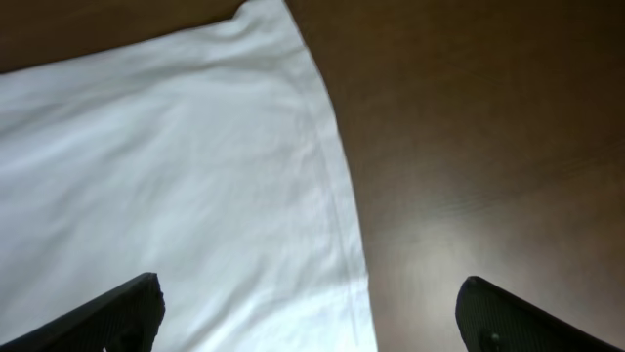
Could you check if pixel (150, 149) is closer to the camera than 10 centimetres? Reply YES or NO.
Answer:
NO
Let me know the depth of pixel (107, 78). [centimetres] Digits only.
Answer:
24.7
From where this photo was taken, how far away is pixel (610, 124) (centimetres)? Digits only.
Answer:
30.6
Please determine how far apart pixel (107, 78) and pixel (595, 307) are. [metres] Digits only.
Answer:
0.532
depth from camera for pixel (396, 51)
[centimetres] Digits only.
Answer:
26.9
